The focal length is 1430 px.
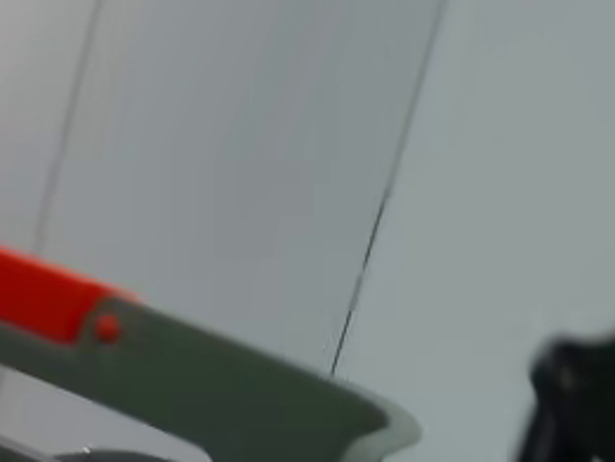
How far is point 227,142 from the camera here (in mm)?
788

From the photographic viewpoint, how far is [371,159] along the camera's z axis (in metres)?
0.96

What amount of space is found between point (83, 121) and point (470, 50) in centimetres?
36.2

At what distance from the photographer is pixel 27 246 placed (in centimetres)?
65.7

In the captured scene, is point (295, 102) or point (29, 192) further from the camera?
point (295, 102)

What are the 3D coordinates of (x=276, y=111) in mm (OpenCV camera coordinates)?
(-18, -69, 830)

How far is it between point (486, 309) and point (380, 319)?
0.07m

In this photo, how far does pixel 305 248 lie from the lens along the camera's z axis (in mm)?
915

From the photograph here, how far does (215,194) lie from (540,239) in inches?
9.73

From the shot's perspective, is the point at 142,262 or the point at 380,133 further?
the point at 380,133

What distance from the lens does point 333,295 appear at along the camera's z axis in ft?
3.18

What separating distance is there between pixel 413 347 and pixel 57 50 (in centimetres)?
40.9

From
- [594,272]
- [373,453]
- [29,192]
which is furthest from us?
[594,272]

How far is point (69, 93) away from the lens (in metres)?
0.65

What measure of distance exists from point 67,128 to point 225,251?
18.5cm

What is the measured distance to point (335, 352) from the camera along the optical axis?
988mm

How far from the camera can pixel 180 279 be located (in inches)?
31.02

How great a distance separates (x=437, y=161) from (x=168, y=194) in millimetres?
265

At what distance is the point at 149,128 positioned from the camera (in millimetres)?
718

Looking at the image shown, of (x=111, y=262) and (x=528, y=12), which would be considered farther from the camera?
(x=528, y=12)

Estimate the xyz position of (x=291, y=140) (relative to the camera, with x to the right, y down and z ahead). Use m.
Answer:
(-0.010, -0.054, 0.854)

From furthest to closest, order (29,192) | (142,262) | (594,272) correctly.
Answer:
(594,272) → (142,262) → (29,192)

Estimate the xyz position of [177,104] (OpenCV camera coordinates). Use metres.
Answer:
(-0.066, -0.064, 0.733)
